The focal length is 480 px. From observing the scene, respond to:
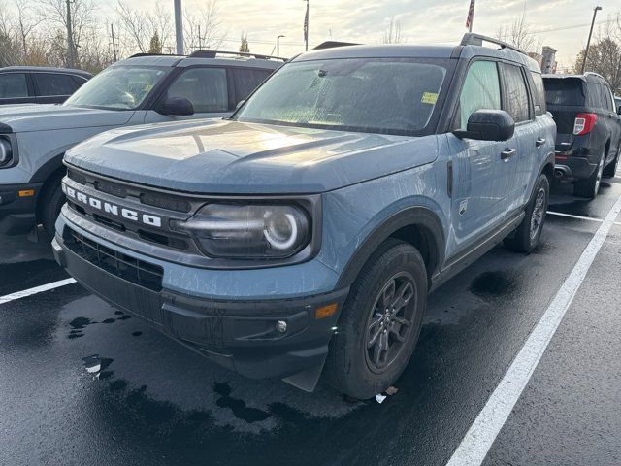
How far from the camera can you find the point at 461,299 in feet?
13.6

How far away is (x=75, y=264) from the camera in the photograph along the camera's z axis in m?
2.71

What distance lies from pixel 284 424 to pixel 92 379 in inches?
47.4

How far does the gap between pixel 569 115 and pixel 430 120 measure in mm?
5809

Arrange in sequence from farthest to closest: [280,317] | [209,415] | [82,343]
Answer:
[82,343]
[209,415]
[280,317]

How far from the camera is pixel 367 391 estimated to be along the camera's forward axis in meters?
2.60

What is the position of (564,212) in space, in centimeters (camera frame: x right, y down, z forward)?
(394, -32, 753)

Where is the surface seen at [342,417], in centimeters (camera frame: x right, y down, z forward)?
(17, 99, 259)

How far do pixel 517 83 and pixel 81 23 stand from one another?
27.6 metres

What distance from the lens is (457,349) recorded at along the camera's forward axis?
3326 mm

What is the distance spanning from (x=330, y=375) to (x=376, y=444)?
399 mm

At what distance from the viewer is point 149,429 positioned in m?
2.46

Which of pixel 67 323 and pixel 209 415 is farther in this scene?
pixel 67 323

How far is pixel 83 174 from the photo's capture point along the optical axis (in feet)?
8.79

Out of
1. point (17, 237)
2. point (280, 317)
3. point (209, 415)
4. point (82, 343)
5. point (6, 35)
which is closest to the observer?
point (280, 317)

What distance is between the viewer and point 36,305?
12.5 feet

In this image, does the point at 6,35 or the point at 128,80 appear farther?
the point at 6,35

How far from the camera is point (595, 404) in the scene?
2.76m

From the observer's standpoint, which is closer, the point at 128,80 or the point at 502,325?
the point at 502,325

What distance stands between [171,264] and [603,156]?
29.1ft

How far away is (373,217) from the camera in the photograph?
2.31 metres

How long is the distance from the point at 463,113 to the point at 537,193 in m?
2.17

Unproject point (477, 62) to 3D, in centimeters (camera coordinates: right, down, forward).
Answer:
(121, -123, 351)
